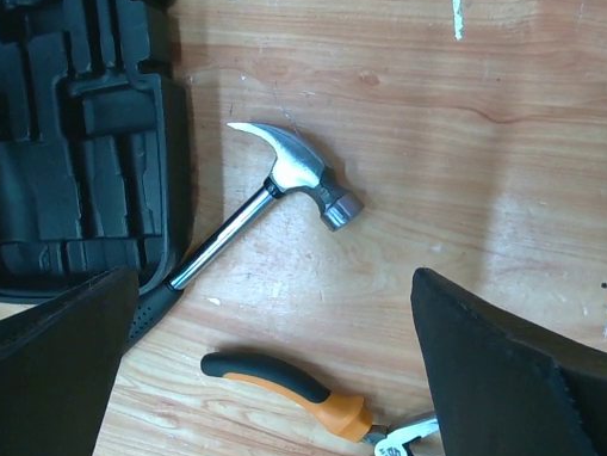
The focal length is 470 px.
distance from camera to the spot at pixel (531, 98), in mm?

200 mm

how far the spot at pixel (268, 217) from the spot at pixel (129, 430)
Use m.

0.166 m

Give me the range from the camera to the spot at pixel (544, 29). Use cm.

19.4 cm

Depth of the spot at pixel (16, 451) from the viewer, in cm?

8.6 cm

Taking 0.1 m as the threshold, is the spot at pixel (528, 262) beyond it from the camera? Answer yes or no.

yes

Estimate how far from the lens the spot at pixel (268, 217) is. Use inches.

9.5 in

